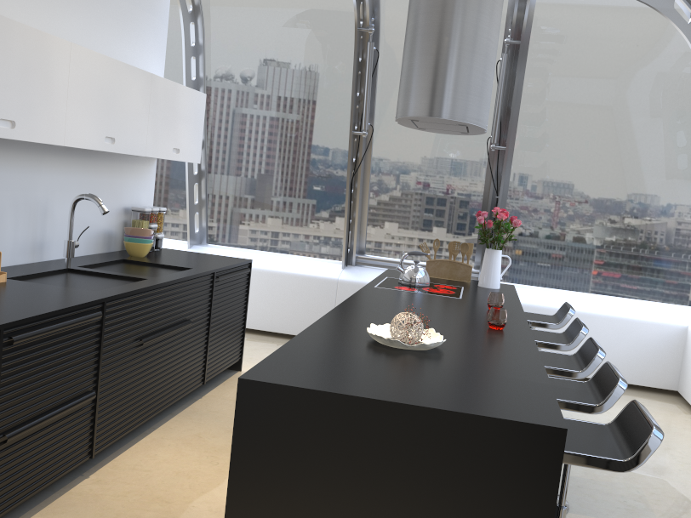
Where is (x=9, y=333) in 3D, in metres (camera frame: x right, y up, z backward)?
(-1.23, -0.27, -2.80)

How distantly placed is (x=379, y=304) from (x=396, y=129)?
10.0 ft

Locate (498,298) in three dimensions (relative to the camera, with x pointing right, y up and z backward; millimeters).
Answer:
(891, -228, -4377)

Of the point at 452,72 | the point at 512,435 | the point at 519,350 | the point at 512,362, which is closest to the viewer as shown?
the point at 512,435

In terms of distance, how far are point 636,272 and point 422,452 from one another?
519 cm

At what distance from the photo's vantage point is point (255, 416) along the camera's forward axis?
92.7 inches

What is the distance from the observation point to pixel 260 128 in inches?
279

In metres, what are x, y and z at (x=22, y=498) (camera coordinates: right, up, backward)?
(-1.28, -0.95, -3.01)

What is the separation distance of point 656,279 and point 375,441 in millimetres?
5307

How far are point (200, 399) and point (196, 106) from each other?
2081mm

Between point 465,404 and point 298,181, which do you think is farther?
point 298,181

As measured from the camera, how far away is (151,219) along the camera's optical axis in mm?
5389

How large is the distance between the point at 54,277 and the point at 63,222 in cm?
70

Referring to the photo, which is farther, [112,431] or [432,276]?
[432,276]

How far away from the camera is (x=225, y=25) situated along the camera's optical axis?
6807mm

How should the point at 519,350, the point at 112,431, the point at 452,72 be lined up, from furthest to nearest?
the point at 452,72
the point at 112,431
the point at 519,350

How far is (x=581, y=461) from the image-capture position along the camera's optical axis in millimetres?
2326

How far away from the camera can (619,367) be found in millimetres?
6494

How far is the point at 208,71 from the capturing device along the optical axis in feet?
23.0

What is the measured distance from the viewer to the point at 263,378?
2.38m

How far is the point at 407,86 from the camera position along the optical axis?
4.65 metres

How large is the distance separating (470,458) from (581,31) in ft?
16.0

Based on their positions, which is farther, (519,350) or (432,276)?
(432,276)
